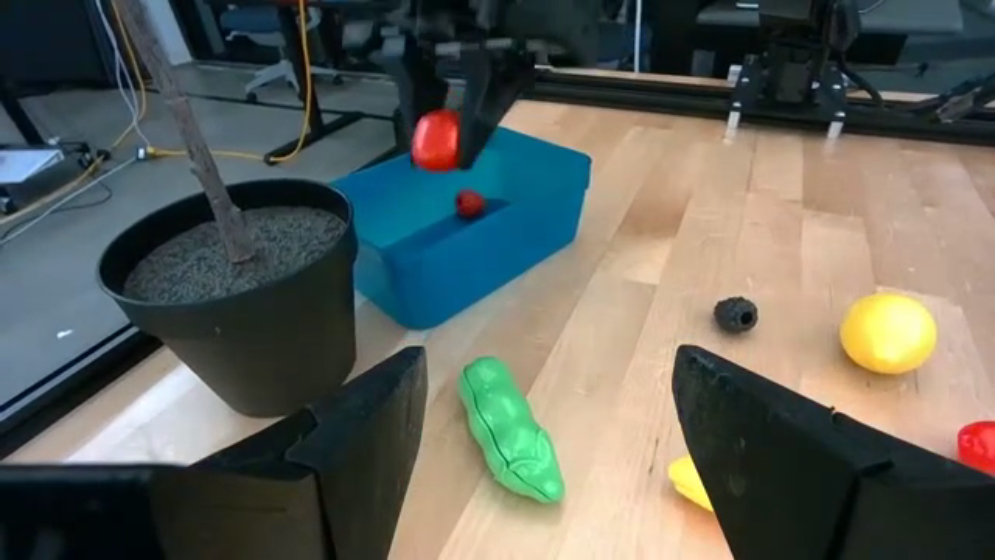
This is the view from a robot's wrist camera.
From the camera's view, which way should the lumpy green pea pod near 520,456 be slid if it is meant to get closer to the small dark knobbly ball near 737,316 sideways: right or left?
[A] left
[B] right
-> B
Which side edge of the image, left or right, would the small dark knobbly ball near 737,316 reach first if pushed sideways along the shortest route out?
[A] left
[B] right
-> B
